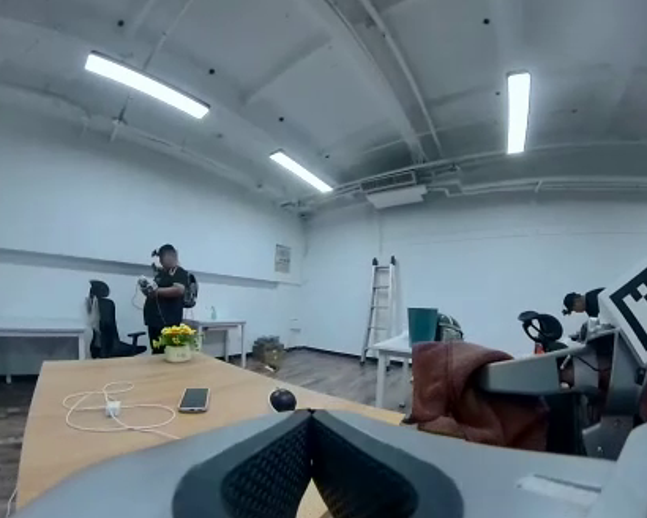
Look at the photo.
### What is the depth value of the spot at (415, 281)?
3.855m

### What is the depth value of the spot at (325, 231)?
5.070m

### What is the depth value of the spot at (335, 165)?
4.048m

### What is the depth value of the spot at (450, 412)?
0.178m

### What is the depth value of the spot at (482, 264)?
3.361m

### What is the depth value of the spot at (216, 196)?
3.625m

